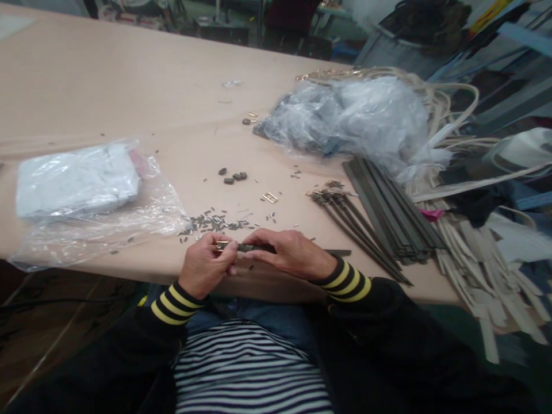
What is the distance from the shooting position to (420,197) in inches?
17.31

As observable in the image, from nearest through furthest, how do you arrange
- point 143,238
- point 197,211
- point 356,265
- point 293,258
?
point 293,258, point 143,238, point 197,211, point 356,265

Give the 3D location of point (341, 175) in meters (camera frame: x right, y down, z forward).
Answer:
(0.149, -0.100, 0.480)

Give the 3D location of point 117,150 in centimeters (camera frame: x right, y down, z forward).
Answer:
(-28.6, -13.8, 28.3)

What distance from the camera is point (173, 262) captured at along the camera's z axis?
26.2 cm

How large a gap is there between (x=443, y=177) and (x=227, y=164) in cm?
44.5

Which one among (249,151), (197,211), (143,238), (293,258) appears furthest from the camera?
(249,151)

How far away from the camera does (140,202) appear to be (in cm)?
28.7

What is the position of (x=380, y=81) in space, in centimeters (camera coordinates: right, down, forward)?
(27.6, -46.1, 58.3)

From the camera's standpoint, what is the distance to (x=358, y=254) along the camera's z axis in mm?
362

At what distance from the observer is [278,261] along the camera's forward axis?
22.1 cm

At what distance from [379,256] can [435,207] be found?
0.605 ft

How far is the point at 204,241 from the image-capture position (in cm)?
22.8

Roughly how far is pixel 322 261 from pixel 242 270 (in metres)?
0.129

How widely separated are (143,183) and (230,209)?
0.607 ft

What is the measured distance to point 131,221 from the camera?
0.258m

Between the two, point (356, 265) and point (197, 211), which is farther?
point (356, 265)

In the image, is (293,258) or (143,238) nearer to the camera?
(293,258)

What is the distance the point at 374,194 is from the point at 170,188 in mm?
424

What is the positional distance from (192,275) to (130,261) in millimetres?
126

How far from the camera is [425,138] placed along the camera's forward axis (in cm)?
47.3

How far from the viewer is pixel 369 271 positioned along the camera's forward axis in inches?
13.87
